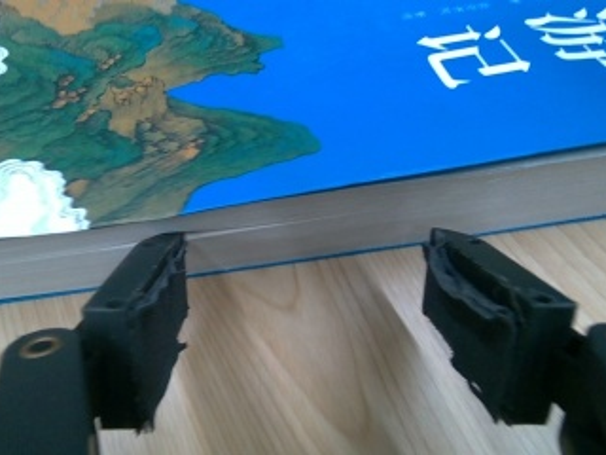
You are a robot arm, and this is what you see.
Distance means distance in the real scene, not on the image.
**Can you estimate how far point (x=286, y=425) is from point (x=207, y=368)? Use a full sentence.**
The segment joining point (x=207, y=368) and point (x=286, y=425) has a length of 1.0in.

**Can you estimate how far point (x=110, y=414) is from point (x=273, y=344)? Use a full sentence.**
The segment joining point (x=273, y=344) and point (x=110, y=414) has a length of 2.1in.

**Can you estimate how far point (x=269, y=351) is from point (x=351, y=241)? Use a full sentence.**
The segment joining point (x=351, y=241) and point (x=269, y=351) has a length of 1.5in.

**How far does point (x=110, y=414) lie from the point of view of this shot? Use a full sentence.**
Measured from the camera, point (x=110, y=414) is 2.6in away.

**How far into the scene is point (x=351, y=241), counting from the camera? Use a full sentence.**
Relative to the camera, point (x=351, y=241) sits at a depth of 4.8in.

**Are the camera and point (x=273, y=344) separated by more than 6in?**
No

